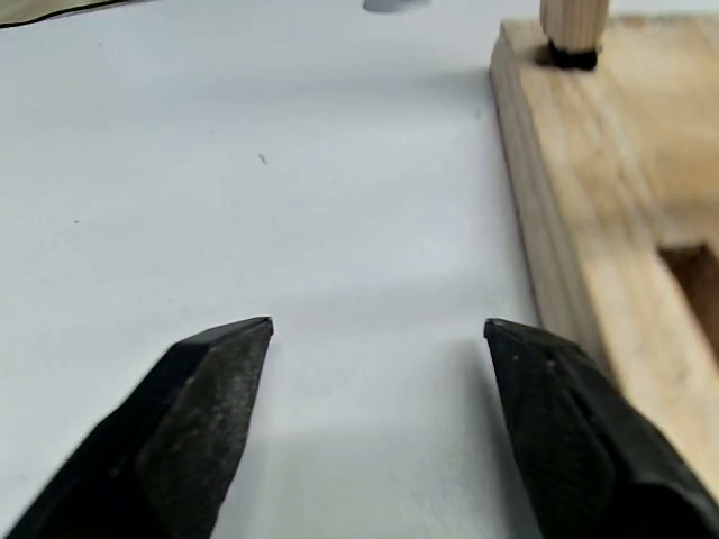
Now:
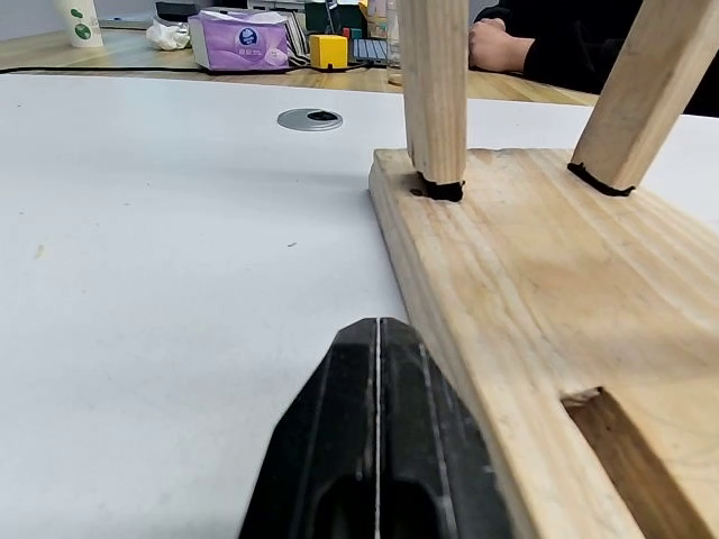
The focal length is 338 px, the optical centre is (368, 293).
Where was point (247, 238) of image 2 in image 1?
[428, 124]
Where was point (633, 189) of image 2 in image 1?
out of view
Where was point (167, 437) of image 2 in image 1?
[485, 275]
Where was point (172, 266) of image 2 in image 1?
[382, 159]
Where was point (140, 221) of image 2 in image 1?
[321, 127]
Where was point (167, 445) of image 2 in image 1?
[490, 280]
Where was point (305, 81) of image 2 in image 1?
out of view
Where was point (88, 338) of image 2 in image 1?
[362, 222]
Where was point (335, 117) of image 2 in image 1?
out of view
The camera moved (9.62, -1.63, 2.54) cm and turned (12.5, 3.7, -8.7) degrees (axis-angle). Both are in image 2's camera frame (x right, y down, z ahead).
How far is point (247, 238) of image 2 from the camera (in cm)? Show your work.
Same point in image 1: (428, 124)
Lens distortion: small
With the camera's turn undone = (428, 124) rotated by (-12.5, -3.7, 8.7) degrees = (419, 218)
Parallax in x = 419 - 247 = 172 px
Pixels from centre = 419 - 368 = 51 px
Depth = (focal length * move right - pixels from centre * move ahead) / parallax = (338 * 9.62 - 51 * 2.54) / 172 = (3251.56 - 129.54) / 172 = 3122.02 / 172 = 18.2 cm
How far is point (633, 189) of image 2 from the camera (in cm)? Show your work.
Same point in image 1: out of view, so can't triangulate
Estimated depth ~ 17.1 cm
